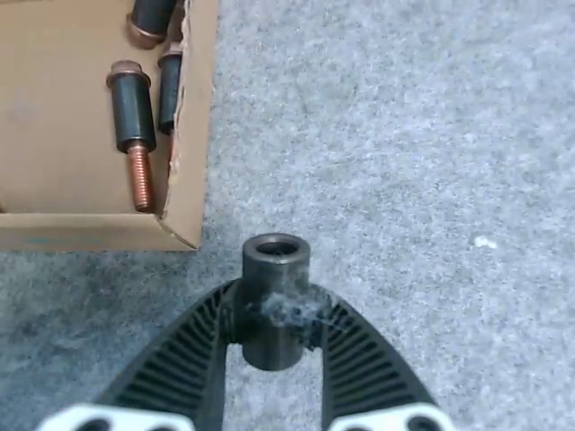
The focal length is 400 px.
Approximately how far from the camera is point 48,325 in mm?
187

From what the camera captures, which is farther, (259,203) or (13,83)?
(13,83)

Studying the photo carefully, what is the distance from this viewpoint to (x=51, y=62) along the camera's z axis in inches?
8.73

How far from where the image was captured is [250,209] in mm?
195

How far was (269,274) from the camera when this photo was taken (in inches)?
4.16

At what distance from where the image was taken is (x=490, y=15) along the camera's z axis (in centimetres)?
21.5

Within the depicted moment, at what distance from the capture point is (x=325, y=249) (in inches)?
7.40

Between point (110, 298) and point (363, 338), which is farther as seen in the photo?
point (110, 298)

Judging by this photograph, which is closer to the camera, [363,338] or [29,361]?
[363,338]

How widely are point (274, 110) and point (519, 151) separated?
0.12 meters

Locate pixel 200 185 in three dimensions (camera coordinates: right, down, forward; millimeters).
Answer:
(-45, -14, 190)

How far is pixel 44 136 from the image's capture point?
21.0cm

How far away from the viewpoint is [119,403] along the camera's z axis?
3.00 inches

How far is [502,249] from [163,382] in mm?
157

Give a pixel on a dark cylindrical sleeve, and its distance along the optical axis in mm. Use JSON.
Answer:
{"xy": [276, 260], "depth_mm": 105}

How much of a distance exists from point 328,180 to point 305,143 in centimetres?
2.3

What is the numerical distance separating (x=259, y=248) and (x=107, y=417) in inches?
2.15

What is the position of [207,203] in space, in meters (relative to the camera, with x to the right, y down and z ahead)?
(-0.044, -0.006, 0.197)
